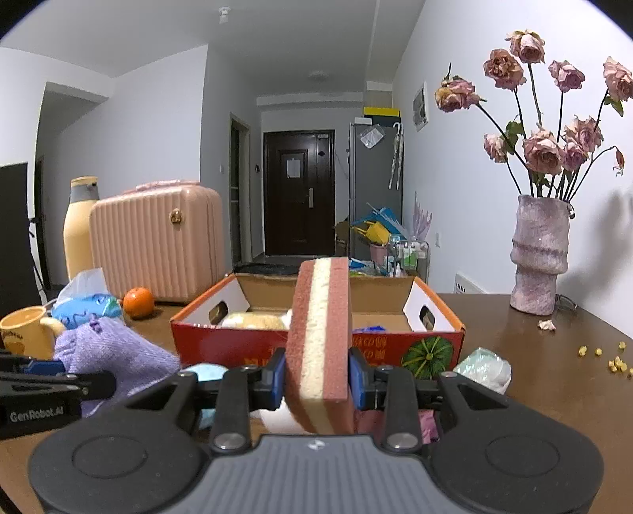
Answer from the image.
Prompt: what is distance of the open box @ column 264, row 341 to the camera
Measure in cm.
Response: 30.1 centimetres.

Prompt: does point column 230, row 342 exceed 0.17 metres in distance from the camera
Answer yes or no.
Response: Yes.

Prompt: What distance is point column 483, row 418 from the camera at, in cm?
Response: 5.9 centimetres.

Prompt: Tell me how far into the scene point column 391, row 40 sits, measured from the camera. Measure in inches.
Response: 80.3 inches.

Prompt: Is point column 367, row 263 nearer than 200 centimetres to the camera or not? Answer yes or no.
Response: No.

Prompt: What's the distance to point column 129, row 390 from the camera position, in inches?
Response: 6.8 inches.

